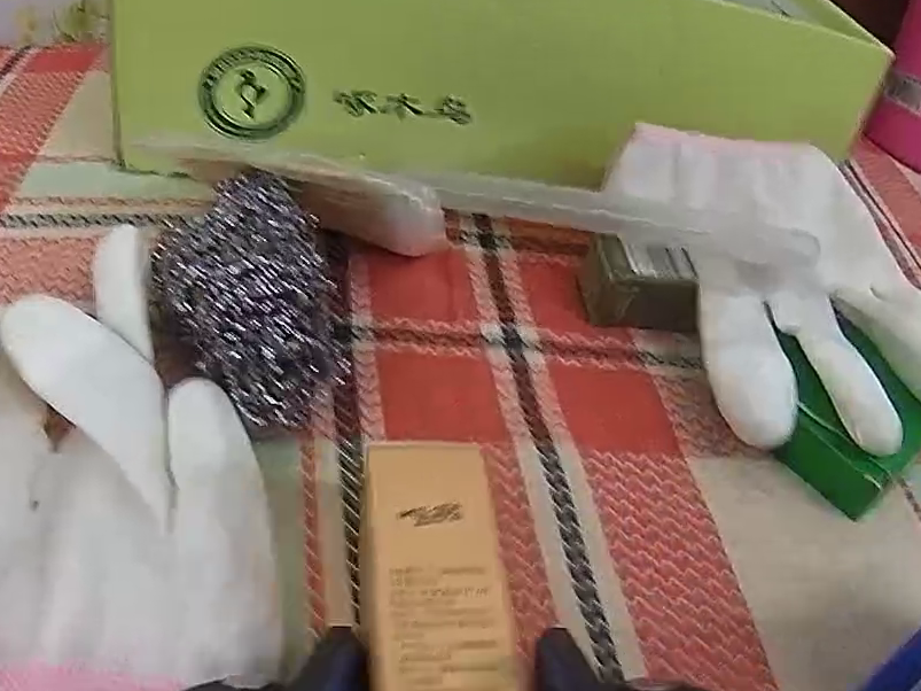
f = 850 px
<question>The steel scourer less wide than 20 mm? True or false?</question>
<answer>false</answer>
<question>Tell me which of the steel scourer and the open lime-green box at (497, 44) sits nearer to the lens.</question>
<answer>the steel scourer</answer>
<question>At what distance from the camera does the small green box at (852, 457) appear?</question>
<answer>approximately 220 mm</answer>
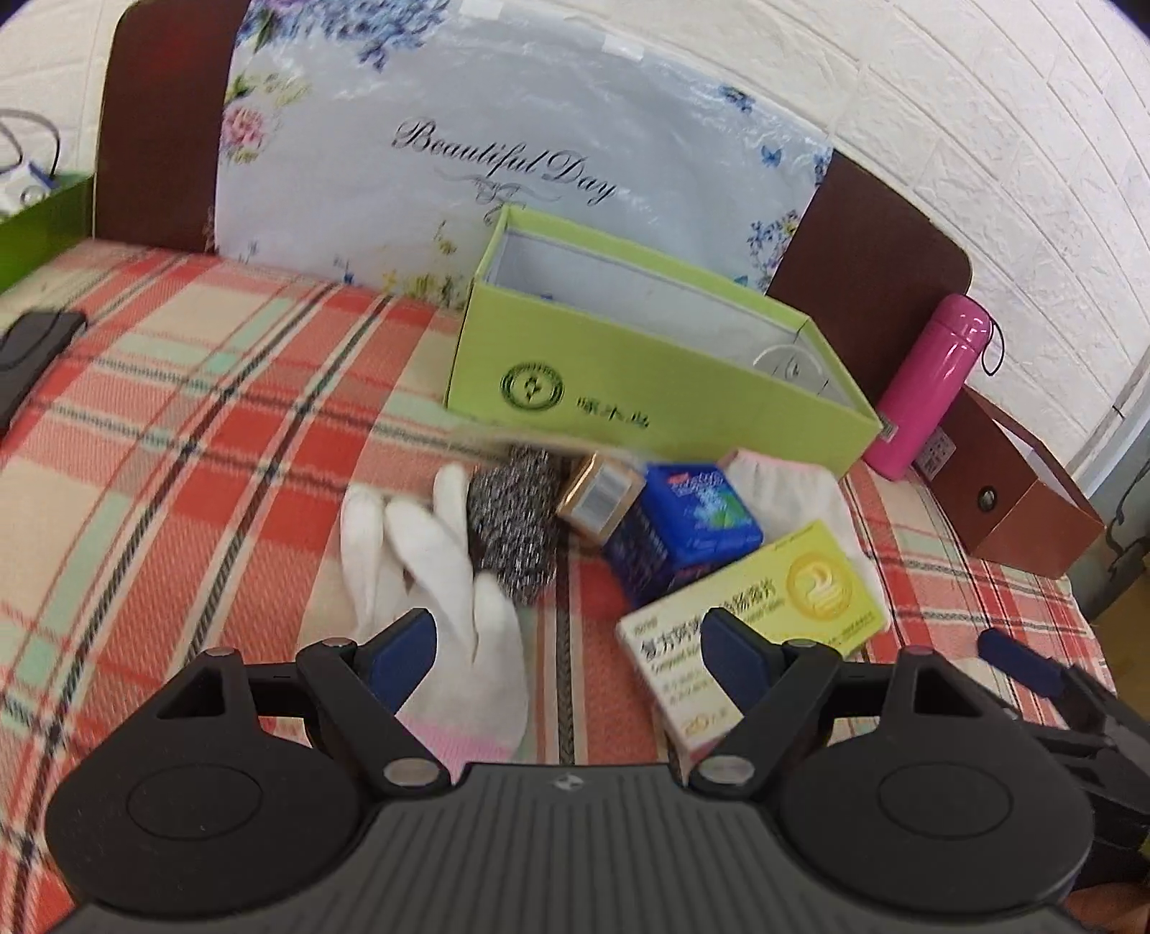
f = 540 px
<question>Tell me which of the green box and the steel scourer sits nearer to the lens.</question>
<answer>the steel scourer</answer>
<question>At what distance from the camera does the white glove appear?</question>
<answer>approximately 213 mm</answer>
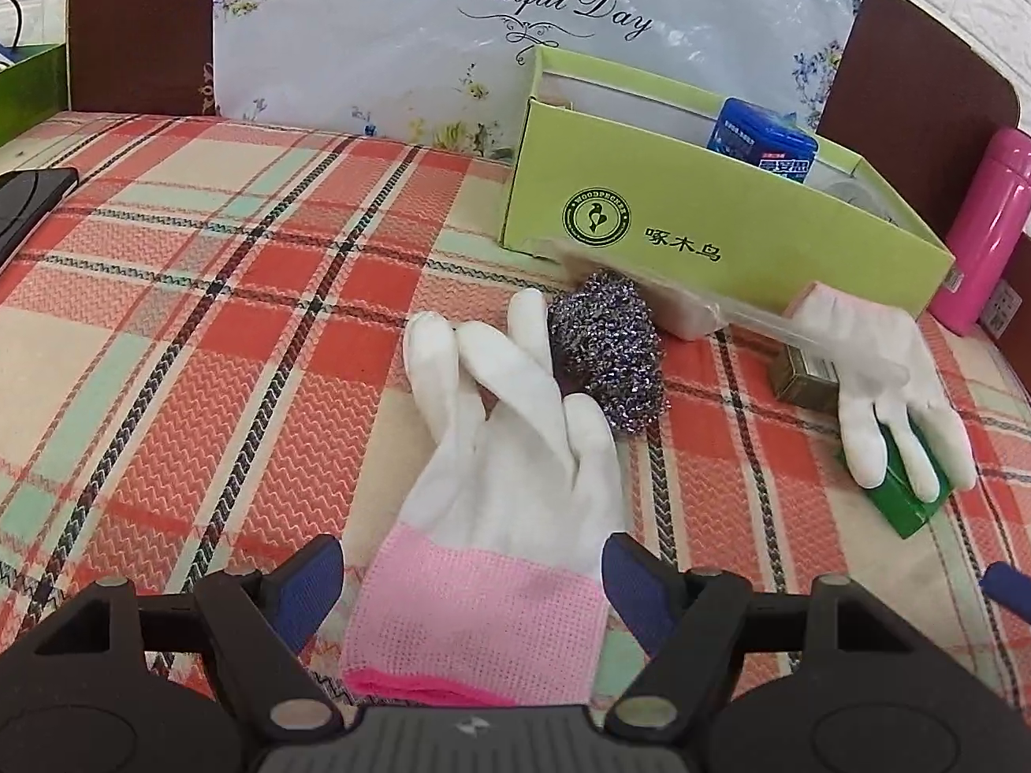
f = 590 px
<question>Tell me which of the floral bag and the lime green box at (701, 223) sits nearer to the lens.</question>
<answer>the lime green box</answer>
<question>At what distance from the camera does the steel wool scrubber appear?</question>
<answer>approximately 219 mm</answer>
